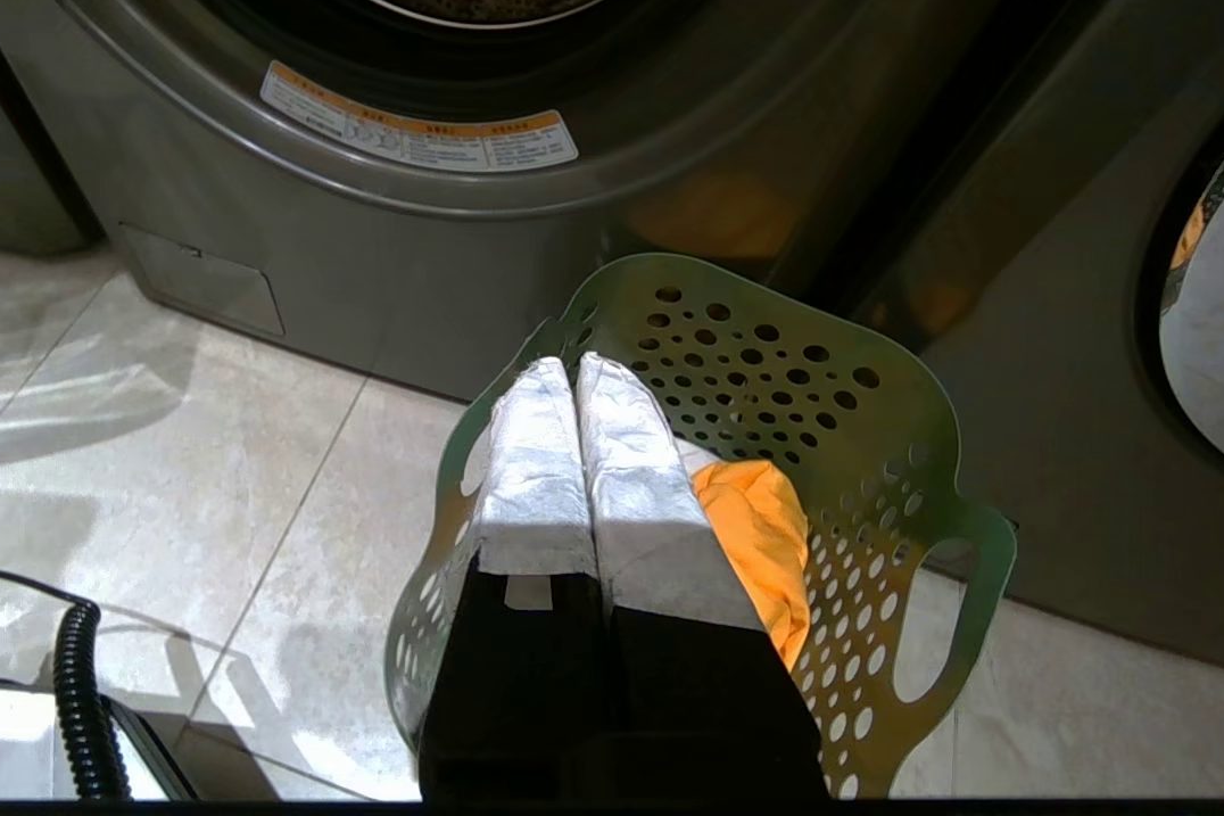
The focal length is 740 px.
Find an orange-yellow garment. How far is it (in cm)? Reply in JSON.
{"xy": [744, 489], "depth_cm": 60.5}
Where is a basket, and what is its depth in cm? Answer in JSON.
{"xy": [790, 387], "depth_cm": 57.9}
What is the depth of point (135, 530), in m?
0.710
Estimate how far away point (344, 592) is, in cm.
69.6
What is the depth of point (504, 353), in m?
0.695
